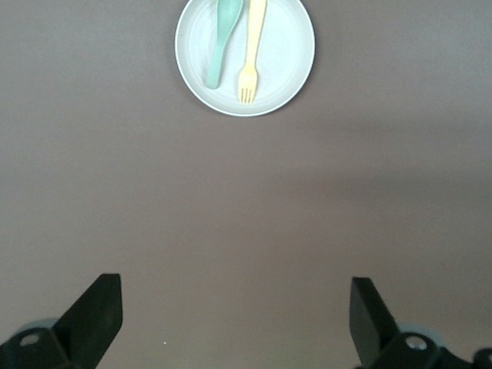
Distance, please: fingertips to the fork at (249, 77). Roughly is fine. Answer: About 45 centimeters
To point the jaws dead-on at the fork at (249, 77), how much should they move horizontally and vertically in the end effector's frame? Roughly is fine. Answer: Left by 1 centimeter / up by 13 centimeters
